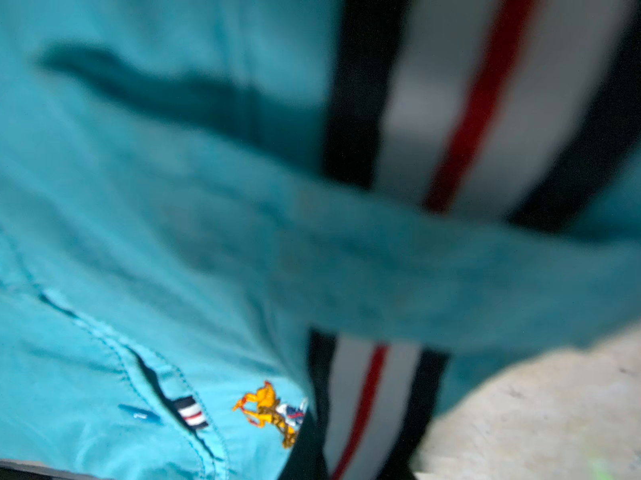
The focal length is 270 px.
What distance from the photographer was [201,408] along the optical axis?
12.8cm

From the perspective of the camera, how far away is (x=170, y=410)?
12.9 centimetres

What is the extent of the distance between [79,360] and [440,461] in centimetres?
16.2

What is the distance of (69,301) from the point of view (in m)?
0.099

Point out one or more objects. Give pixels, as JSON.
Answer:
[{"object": "embroidered emblem", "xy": [269, 409]}, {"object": "striped waistband", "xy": [464, 124]}]

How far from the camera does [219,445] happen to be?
0.141 m

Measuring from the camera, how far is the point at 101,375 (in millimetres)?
121

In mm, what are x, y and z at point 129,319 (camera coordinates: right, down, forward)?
(-67, 26, 98)

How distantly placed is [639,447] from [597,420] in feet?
0.048

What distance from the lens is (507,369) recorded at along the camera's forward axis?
0.090 metres

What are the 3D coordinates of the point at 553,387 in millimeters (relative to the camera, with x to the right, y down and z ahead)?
(81, 48, 90)

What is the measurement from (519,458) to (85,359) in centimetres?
18.6

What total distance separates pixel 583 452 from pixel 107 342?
19.1 centimetres

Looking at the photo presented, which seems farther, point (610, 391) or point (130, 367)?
point (130, 367)

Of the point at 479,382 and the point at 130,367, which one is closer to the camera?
the point at 479,382

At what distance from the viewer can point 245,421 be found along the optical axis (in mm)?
129

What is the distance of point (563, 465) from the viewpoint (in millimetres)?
105
